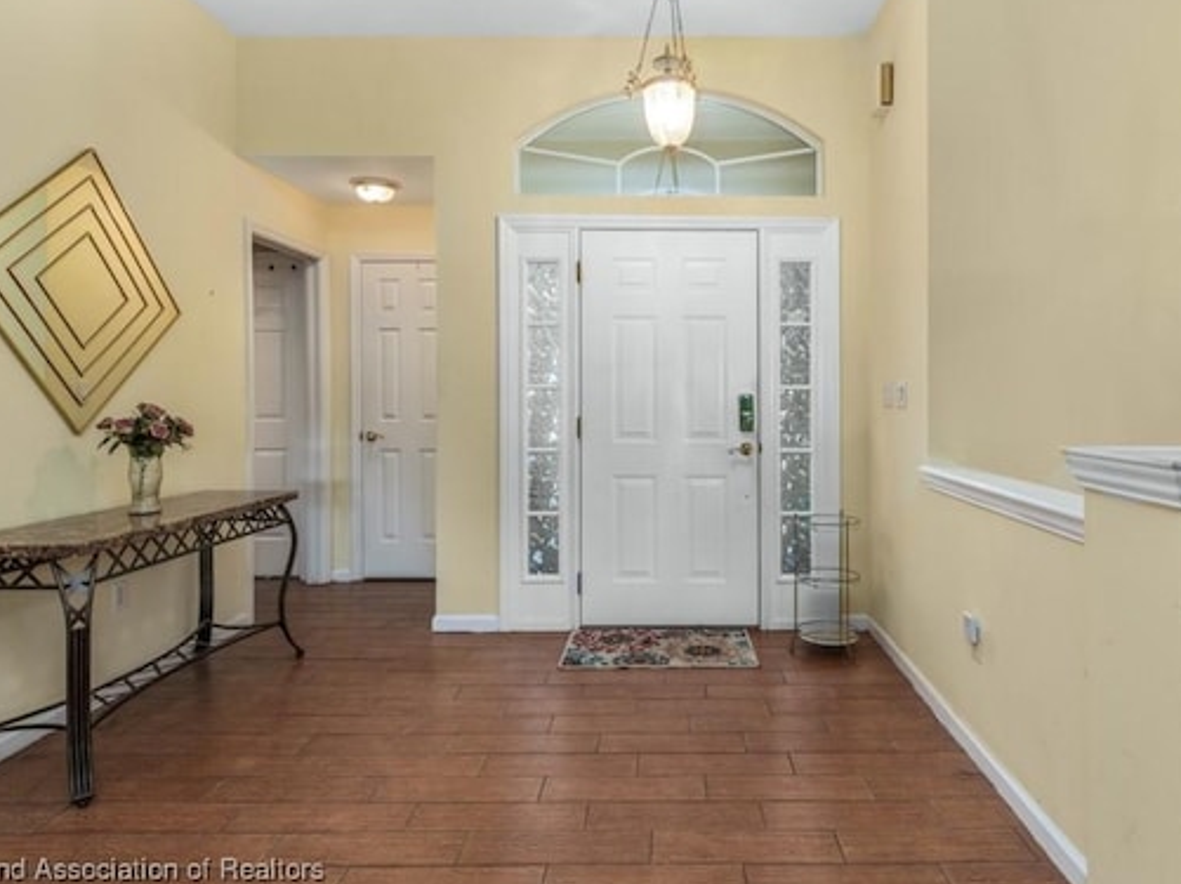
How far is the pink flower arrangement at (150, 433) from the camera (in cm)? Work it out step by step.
Opposite edges: (95, 429), (194, 429)
True size ≈ 35.7 cm
Apparent size = 194 - 95 = 99 px
Focal length ≈ 770 px
Depth = focal length * true size / apparent size = 770 * 35.7 / 99 = 277.7 cm
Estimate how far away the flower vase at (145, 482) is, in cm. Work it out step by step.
Opposite edges: (144, 456), (144, 515)
True size ≈ 21.5 cm
Apparent size = 515 - 456 = 59 px
Depth = focal length * true size / apparent size = 770 * 21.5 / 59 = 280.6 cm
